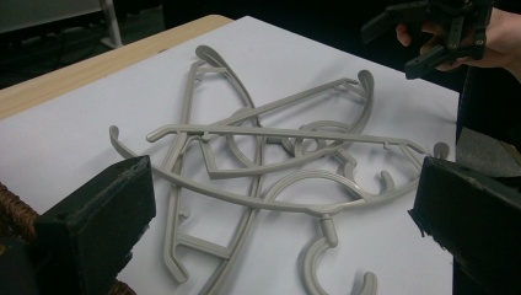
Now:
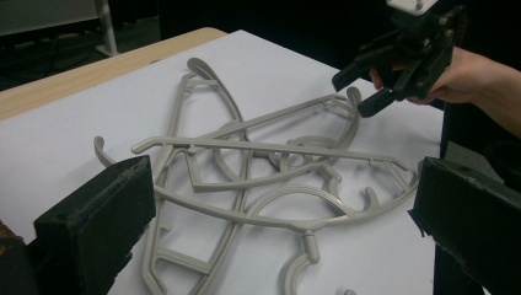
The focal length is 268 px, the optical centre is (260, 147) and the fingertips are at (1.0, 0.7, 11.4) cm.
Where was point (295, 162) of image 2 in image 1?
[309, 148]
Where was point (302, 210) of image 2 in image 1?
[318, 194]
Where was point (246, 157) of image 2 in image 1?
[259, 143]
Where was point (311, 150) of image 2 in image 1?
[324, 135]
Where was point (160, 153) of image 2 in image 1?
[174, 140]
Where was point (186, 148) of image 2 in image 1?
[200, 135]
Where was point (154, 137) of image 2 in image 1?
[168, 124]
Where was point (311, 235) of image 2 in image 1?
[329, 219]
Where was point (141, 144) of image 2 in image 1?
[156, 132]
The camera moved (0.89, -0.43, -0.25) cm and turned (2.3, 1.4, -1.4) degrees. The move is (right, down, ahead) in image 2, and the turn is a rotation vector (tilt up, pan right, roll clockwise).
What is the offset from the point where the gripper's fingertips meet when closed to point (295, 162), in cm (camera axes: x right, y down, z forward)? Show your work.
Same point in image 1: (309, 148)
Lens distortion: small
Without the rotation = (309, 148) rotated by (-2.3, -1.4, 1.4) degrees = (302, 160)
Parallax in x = 302 - 295 = 7 px, too small to triangulate
Depth by eye ≈ 36.3 cm
Right of the camera = (x - centre x) × depth / focal length = (295 - 260) × 36.3 / 268 = 4.7 cm
Down from the camera = (y - centre y) × depth / focal length = (162 - 147) × 36.3 / 268 = 2.0 cm
From the fingertips = (right, down, depth) - fingertips = (4.7, 2.0, 36.3) - (1.0, 0.7, 11.4) = (3.7, 1.3, 24.9) cm
Between the fingers? no
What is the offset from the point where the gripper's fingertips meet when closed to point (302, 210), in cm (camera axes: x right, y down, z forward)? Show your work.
Same point in image 1: (318, 194)
Lens distortion: small
Without the rotation = (318, 194) rotated by (-2.3, -1.4, 1.4) degrees = (310, 206)
Parallax in x = 310 - 302 = 8 px, too small to triangulate
Depth by eye ≈ 30.5 cm
Right of the camera = (x - centre x) × depth / focal length = (302 - 260) × 30.5 / 268 = 4.8 cm
Down from the camera = (y - centre y) × depth / focal length = (210 - 147) × 30.5 / 268 = 7.2 cm
From the fingertips = (right, down, depth) - fingertips = (4.8, 7.2, 30.5) - (1.0, 0.7, 11.4) = (3.8, 6.5, 19.1) cm
Between the fingers? no
